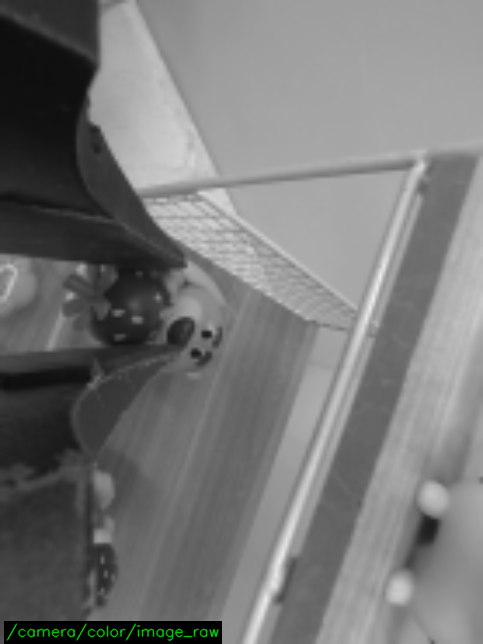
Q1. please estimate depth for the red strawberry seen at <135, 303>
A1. About 5.2 in.

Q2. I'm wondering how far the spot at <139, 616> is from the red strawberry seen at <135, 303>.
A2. I get 8.9 in.

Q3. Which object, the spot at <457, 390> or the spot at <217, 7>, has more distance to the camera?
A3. My answer is the spot at <217, 7>.

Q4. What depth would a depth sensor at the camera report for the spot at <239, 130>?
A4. Maybe 17.9 in.

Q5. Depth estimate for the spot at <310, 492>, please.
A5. Its depth is about 3.0 in.

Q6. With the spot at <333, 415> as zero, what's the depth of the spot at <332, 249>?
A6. The spot at <332, 249> is 16.1 in farther back.

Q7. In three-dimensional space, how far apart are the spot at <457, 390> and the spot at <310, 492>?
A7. That's roughly 1.6 in.

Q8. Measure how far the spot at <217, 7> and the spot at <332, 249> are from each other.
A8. I'd say 10.8 in.

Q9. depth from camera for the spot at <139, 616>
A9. Roughly 9.7 in from the viewpoint.

